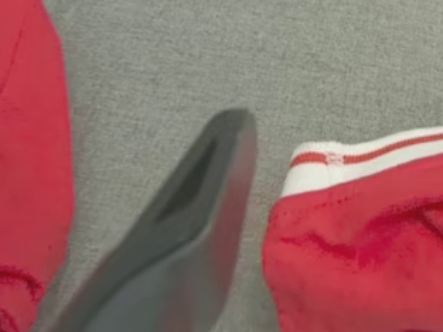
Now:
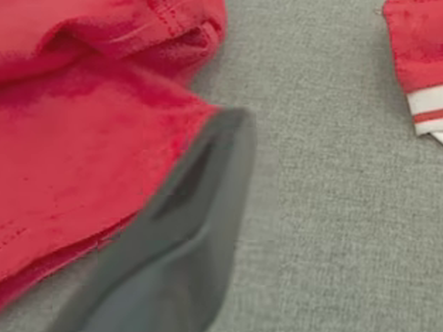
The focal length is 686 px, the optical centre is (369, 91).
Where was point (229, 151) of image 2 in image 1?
moved
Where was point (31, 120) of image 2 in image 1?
out of view
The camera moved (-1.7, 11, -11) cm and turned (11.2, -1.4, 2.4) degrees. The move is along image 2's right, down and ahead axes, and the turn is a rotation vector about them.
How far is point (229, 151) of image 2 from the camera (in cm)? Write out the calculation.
In image 1: it moved, so can't triangulate
Depth by eye ≈ 9.1 cm
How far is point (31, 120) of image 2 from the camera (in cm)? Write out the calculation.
In image 1: out of view, so can't triangulate
Depth by eye ≈ 22.3 cm
